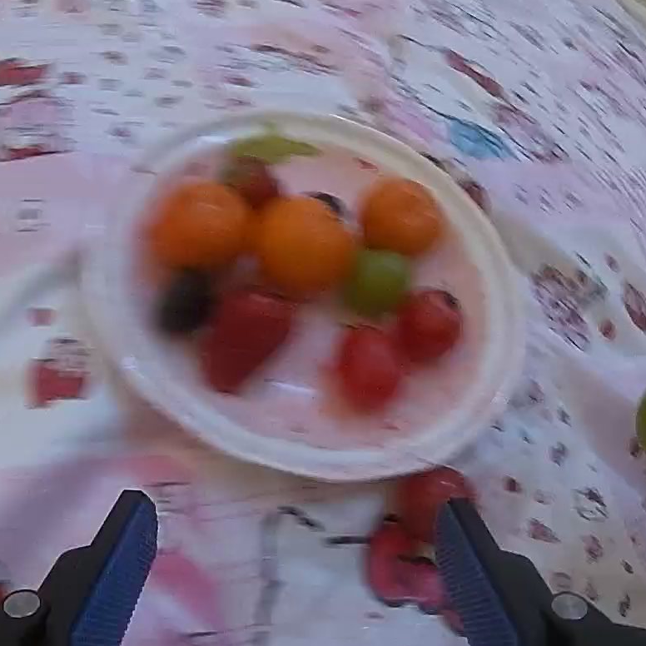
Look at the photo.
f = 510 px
Query: How long is the strawberry located at 255,320, as best you can tell?
A) 8.6 cm B) 4.2 cm
Result: B
Query: Exceeds 6 cm in width: the strawberry located at 255,320?
A) No B) Yes
Result: A
